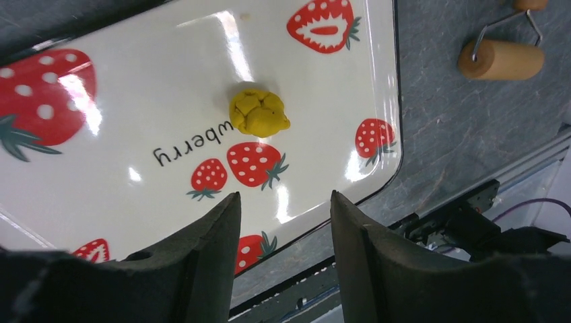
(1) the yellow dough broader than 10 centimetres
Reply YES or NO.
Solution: NO
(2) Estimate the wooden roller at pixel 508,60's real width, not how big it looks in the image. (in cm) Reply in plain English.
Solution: roughly 4.1 centimetres
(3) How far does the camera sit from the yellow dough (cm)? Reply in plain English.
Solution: Somewhere near 21.4 centimetres.
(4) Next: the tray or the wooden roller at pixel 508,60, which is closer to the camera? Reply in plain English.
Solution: It's the tray.
